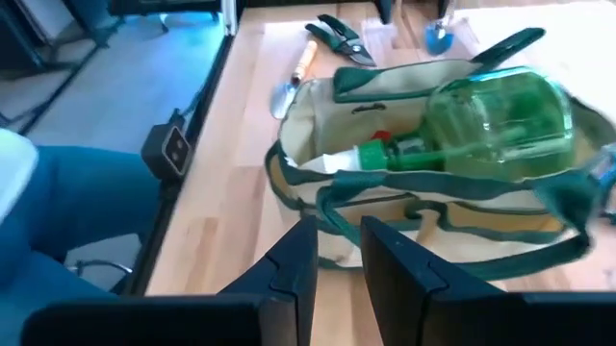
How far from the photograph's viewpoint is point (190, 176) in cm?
36.3

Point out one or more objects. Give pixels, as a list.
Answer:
- bag (318, 183)
- green spray bottle (480, 120)

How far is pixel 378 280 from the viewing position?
8.5 centimetres

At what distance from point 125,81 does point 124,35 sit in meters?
0.714

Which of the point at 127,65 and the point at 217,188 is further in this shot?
the point at 127,65

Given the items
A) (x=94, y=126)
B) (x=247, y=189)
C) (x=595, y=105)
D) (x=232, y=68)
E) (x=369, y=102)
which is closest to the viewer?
(x=369, y=102)

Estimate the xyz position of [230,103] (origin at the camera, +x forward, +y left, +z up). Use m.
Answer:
(0.443, 0.118, 0.100)

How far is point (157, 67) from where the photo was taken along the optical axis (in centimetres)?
213.3

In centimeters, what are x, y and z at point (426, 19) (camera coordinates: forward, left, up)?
(56.1, -20.6, 27.9)

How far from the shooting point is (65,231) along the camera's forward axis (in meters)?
0.518

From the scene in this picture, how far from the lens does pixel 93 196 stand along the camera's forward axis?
0.530m

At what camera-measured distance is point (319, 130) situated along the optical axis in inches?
8.61

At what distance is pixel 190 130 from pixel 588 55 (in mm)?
590

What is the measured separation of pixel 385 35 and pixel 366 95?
38.0cm

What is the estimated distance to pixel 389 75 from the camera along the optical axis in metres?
0.211

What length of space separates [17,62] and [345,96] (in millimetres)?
3011

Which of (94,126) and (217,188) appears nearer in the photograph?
(217,188)

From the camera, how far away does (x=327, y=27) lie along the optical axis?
0.554 meters
